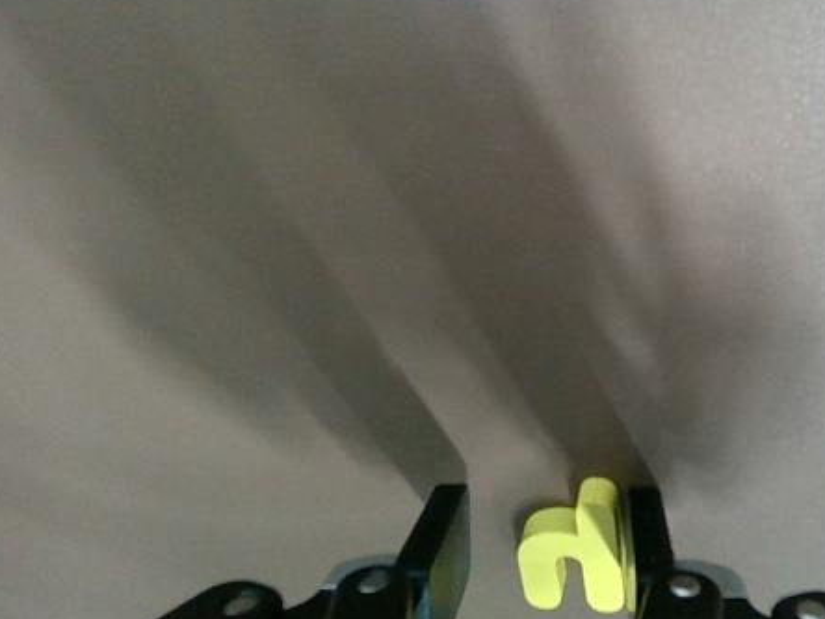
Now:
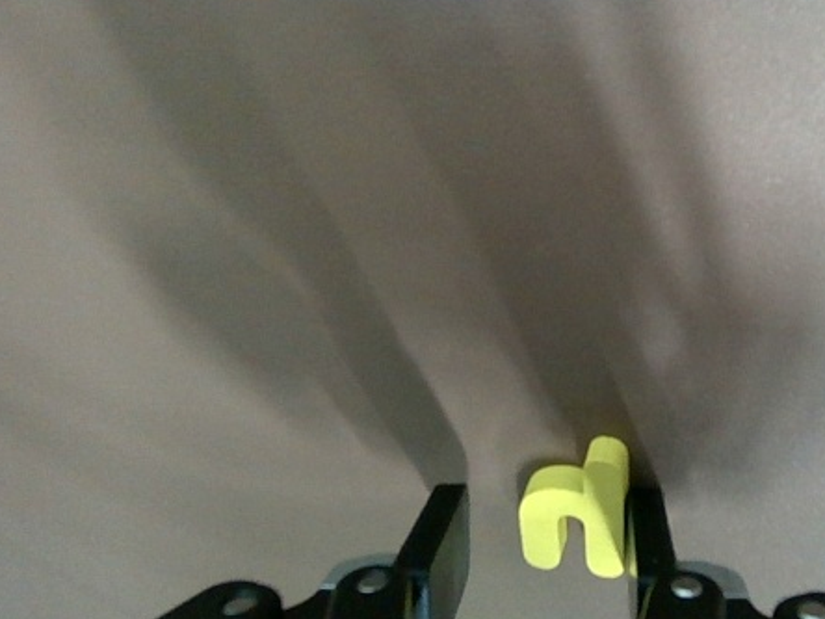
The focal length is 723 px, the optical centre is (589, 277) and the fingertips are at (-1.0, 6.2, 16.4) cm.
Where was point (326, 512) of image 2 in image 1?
[324, 534]
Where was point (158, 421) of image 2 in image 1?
[142, 463]
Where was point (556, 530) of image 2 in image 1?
[555, 571]
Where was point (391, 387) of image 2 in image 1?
[378, 408]
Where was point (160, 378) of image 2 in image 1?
[140, 421]
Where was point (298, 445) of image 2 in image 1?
[289, 470]
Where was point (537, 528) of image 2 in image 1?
[537, 571]
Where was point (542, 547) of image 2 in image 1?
[543, 588]
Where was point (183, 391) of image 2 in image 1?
[164, 431]
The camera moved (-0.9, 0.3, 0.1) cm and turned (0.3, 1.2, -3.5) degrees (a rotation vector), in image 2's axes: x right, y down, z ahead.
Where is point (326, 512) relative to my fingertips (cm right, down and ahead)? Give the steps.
Same point in image 1: (324, 534)
Lens distortion: small
Corrected for the turn = (324, 534) rotated by (-0.3, -1.2, 3.5) degrees = (291, 523)
Shift in x = 291 − 326 = -35 px
Pixels from centre = 291 − 589 = -298 px
Depth = (focal length × move right − pixels from centre × move ahead) / shift = (723 × (-0.9) − (-298) × 0.1) / (-35) = (-650.7 − (-29.8)) / (-35) = -620.9 / (-35) = 17.7 cm
Right of the camera = (x − centre x) × depth / focal length = (326 − 589) × 17.7 / 723 = -6.4 cm
Down from the camera = (y − centre y) × depth / focal length = (512 − 277) × 17.7 / 723 = 5.8 cm
From the fingertips = (right, down, depth) − fingertips = (-6.4, 5.8, 17.7) − (-1.0, 6.2, 16.4) = (-5.4, -0.4, 1.3) cm
Between the fingers? no
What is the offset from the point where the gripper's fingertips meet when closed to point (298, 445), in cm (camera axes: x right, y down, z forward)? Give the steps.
Same point in image 1: (289, 470)
Lens distortion: small
Corrected for the turn = (289, 470) rotated by (-0.3, -1.2, 3.5) degrees = (259, 456)
Shift in x = 259 − 298 = -39 px
Pixels from centre = 259 − 589 = -330 px
Depth = (focal length × move right − pixels from centre × move ahead) / shift = (723 × (-0.9) − (-330) × 0.1) / (-39) = (-650.7 − (-33)) / (-39) = -617.7 / (-39) = 15.8 cm
Right of the camera = (x − centre x) × depth / focal length = (298 − 589) × 15.8 / 723 = -6.4 cm
Down from the camera = (y − centre y) × depth / focal length = (445 − 277) × 15.8 / 723 = 3.7 cm
From the fingertips = (right, down, depth) − fingertips = (-6.4, 3.7, 15.8) − (-1.0, 6.2, 16.4) = (-5.4, -2.5, -0.6) cm
Between the fingers? no
